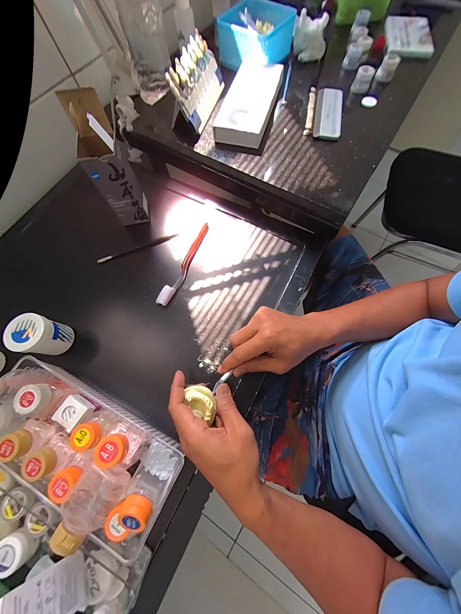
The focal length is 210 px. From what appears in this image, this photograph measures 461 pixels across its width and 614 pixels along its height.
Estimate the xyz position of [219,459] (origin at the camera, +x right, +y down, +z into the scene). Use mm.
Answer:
(-12, 171, 234)

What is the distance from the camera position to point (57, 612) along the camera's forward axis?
20.1 centimetres

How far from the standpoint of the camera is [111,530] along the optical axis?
0.220 metres

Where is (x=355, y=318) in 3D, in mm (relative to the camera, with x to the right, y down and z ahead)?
(195, 19, 323)

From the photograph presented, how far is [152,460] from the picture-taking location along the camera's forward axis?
0.878 ft

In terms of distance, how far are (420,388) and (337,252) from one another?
0.411 meters

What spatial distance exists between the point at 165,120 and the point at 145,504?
718mm

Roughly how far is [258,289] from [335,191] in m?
0.210

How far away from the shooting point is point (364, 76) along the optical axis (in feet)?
1.343

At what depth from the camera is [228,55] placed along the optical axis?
472mm

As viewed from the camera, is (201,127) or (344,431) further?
(201,127)

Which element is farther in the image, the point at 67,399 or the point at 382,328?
the point at 382,328

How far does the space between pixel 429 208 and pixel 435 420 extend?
915 millimetres

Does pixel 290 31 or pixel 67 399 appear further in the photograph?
pixel 290 31

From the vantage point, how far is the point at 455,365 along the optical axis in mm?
203

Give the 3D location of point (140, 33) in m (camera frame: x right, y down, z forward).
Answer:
(-0.163, -0.496, 0.389)

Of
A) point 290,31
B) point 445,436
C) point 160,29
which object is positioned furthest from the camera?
point 290,31

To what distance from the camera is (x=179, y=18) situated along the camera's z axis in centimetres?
42.5

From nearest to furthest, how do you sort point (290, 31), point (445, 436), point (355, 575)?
point (445, 436)
point (355, 575)
point (290, 31)

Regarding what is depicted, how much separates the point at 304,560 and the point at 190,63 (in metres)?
0.748

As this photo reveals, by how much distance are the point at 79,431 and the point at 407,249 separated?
3.387 ft

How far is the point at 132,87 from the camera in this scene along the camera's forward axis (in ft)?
1.333

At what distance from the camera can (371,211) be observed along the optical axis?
1070mm
